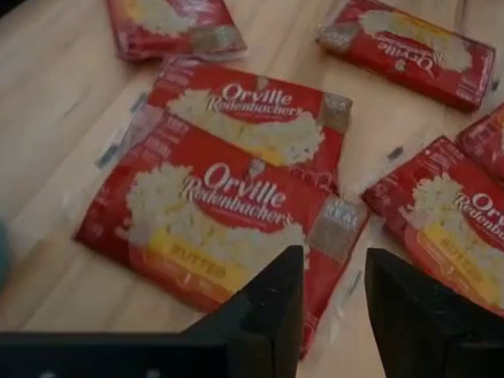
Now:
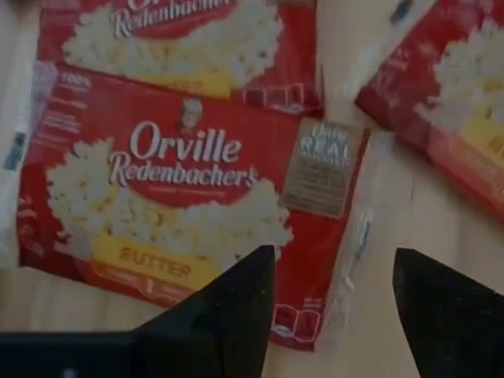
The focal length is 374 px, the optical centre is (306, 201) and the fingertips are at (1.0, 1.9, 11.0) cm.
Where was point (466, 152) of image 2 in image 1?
[427, 242]
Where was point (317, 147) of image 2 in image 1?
[336, 213]
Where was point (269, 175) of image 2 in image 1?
[301, 222]
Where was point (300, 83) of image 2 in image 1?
[330, 174]
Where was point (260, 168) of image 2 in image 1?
[295, 216]
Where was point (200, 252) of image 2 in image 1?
[237, 261]
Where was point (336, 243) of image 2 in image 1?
[337, 278]
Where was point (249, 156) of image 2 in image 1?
[289, 206]
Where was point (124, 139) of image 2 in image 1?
[201, 170]
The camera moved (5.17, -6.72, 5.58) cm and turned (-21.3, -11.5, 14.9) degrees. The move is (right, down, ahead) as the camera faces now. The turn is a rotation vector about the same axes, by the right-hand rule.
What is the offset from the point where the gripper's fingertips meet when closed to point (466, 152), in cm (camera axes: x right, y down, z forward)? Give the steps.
Match in image 1: (427, 242)
Lens distortion: small
Without the rotation = (427, 242) rotated by (21.3, 11.5, -14.9) degrees = (513, 50)
Disparity in y = 50 - 152 = -102 px
Pixels from centre = 50 - 201 = -151 px
Depth = (focal length * move down - pixels from centre * move ahead) / disparity = (374 * (-6.72) - (-151) * 5.58) / (-102) = (-2513.28 - (-842.58)) / (-102) = -1670.7 / (-102) = 16.4 cm
Right of the camera = (x - centre x) * depth / focal length = (466 - 306) * 16.4 / 374 = 7.0 cm
Down from the camera = (y - centre y) * depth / focal length = (152 - 201) * 16.4 / 374 = -2.1 cm
Offset = (right, down, depth) - fingertips = (7.0, -2.1, 16.4) - (1.0, 1.9, 11.0) = (6.0, -4.0, 5.4) cm
Is that point where the fingertips would close? no
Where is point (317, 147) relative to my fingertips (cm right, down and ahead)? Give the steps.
Match in image 1: (336, 213)
Lens distortion: small
Without the rotation = (336, 213) rotated by (21.3, 11.5, -14.9) degrees = (401, 48)
Disparity in y = 48 - 147 = -99 px
Pixels from centre = 48 - 201 = -153 px
Depth = (focal length * move down - pixels from centre * move ahead) / disparity = (374 * (-6.72) - (-153) * 5.58) / (-99) = (-2513.28 - (-853.74)) / (-99) = -1659.54 / (-99) = 16.8 cm
Right of the camera = (x - centre x) * depth / focal length = (317 - 306) * 16.8 / 374 = 0.5 cm
Down from the camera = (y - centre y) * depth / focal length = (147 - 201) * 16.8 / 374 = -2.4 cm
Offset = (right, down, depth) - fingertips = (0.5, -2.4, 16.8) - (1.0, 1.9, 11.0) = (-0.5, -4.3, 5.8) cm
Is that point where the fingertips would close? no
